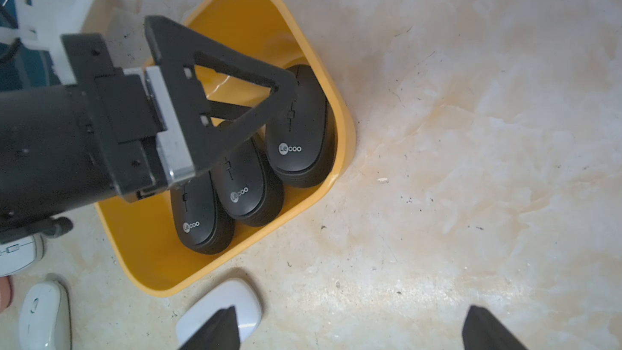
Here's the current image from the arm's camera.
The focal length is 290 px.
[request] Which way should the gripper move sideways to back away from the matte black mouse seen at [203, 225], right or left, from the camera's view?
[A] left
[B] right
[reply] [B]
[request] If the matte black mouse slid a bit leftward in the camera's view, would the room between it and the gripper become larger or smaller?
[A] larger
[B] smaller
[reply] [A]
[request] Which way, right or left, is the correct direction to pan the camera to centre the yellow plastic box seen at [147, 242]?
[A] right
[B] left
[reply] [B]
